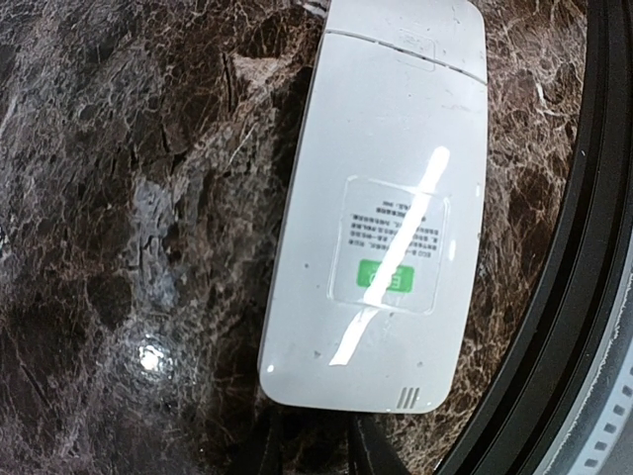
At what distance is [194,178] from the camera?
95 millimetres

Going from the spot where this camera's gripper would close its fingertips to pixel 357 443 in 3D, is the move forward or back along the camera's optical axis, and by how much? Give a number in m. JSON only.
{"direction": "back", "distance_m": 0.021}

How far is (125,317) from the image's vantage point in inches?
3.56

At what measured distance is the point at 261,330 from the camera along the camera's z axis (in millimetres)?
96

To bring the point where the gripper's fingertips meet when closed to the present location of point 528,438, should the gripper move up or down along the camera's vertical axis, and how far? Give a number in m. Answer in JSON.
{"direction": "down", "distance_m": 0.032}

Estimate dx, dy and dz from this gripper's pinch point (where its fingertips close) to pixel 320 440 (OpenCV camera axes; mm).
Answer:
(2, 11, 4)

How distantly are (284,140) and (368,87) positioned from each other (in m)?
0.029

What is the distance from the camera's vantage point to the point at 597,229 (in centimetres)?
11.4

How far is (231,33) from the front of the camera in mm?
97

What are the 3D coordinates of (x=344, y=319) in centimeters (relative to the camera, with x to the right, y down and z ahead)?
(0.9, 1.9, 8.0)

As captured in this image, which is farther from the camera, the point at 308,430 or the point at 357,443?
the point at 308,430

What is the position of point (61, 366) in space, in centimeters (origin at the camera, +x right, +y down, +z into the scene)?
(-8.2, 4.2, 8.7)

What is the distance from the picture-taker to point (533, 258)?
0.356ft

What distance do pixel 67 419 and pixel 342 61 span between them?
0.145 m

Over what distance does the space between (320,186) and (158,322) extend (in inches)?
2.40

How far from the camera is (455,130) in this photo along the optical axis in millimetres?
87

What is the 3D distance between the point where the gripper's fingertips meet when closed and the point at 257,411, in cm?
1.8

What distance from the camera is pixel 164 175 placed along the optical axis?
9.4 centimetres

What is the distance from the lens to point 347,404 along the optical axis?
81 millimetres

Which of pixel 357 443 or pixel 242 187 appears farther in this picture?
pixel 242 187

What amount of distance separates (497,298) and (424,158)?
0.059 metres

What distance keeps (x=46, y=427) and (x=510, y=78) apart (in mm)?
223

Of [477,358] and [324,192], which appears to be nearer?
[324,192]

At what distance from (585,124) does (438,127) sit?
0.101 m

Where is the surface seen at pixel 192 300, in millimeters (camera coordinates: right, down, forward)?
(-33, 18, 93)
